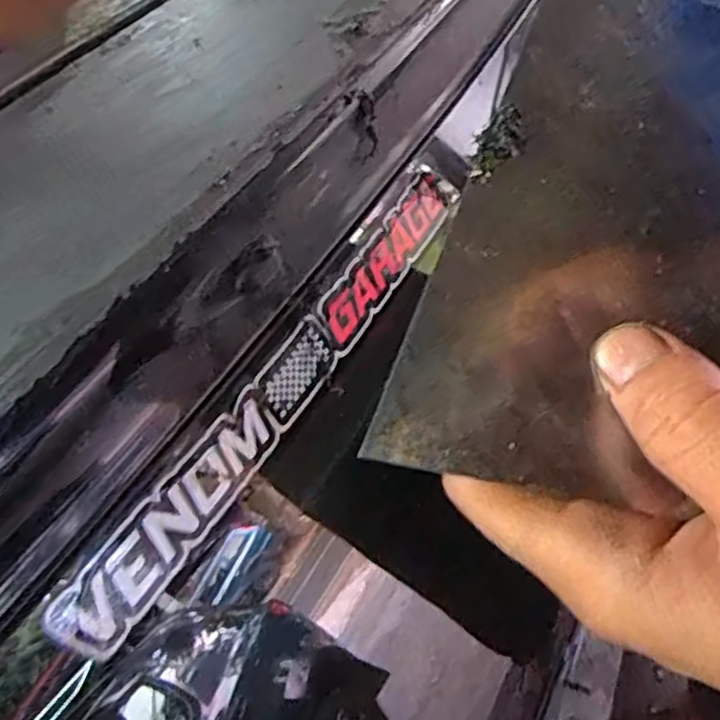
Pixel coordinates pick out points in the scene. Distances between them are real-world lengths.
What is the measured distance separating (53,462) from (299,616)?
1.878 feet

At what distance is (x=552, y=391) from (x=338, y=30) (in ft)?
0.84

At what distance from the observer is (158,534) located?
27.2cm

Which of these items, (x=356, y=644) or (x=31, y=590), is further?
(x=356, y=644)

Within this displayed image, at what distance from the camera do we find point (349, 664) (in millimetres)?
710

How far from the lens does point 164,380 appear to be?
26.5cm

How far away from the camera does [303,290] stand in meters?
0.32

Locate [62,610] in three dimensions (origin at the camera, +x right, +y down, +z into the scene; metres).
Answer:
(-0.105, 0.089, 0.245)

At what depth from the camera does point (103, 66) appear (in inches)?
12.54

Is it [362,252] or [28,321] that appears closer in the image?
[28,321]

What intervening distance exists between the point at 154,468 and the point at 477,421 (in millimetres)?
154

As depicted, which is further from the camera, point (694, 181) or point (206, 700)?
point (694, 181)

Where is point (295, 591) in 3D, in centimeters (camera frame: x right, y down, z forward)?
(-7.1, 25.7, 76.8)

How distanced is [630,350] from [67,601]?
208mm

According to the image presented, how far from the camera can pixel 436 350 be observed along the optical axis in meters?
0.17

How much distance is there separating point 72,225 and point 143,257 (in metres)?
0.03

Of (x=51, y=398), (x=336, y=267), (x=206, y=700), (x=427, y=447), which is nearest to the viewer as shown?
(x=427, y=447)

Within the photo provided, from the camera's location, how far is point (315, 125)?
0.30 m

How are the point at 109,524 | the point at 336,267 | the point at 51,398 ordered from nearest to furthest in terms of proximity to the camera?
the point at 51,398, the point at 109,524, the point at 336,267

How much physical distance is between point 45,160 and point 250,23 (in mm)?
132

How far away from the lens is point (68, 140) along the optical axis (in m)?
0.29

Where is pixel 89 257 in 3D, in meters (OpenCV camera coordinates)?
(-0.098, -0.037, 0.249)

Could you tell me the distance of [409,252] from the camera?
378 millimetres
